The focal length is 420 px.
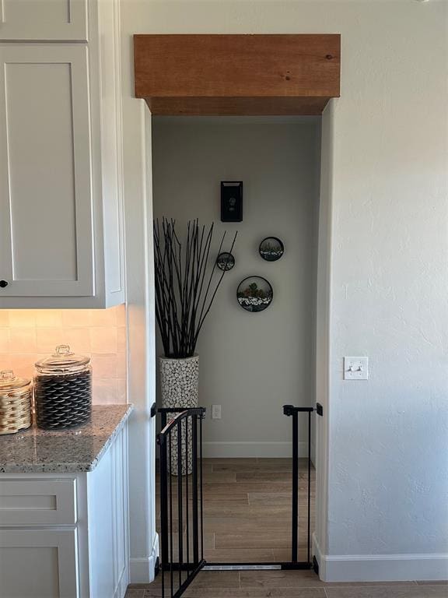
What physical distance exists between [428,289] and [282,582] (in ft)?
5.39

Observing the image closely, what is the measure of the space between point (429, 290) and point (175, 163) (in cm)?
219

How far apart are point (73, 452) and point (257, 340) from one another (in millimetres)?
2101

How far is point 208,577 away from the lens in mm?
2184

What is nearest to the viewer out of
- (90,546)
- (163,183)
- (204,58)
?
(90,546)

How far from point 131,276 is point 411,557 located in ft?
6.54

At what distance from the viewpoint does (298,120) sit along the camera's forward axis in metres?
3.33

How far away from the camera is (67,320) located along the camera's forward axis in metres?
2.05

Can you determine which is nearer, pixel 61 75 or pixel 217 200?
pixel 61 75

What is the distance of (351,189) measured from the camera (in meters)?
2.03

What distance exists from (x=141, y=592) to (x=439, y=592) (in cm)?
145

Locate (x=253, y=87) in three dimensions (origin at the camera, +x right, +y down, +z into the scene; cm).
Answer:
(13, -97, 194)

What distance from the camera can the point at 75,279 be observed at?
5.62ft

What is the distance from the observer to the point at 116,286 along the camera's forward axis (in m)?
1.90

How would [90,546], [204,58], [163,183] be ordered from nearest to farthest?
[90,546] < [204,58] < [163,183]

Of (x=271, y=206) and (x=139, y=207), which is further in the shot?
(x=271, y=206)

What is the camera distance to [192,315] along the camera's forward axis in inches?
129

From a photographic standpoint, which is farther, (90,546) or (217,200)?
(217,200)

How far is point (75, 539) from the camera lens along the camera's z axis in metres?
1.51

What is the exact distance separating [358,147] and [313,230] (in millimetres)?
1428

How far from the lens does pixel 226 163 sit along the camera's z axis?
3.40 metres

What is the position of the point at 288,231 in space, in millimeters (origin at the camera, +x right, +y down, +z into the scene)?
(529, -548, 3434)

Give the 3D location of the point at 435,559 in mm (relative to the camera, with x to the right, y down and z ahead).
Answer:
(1070, 1318, 2135)
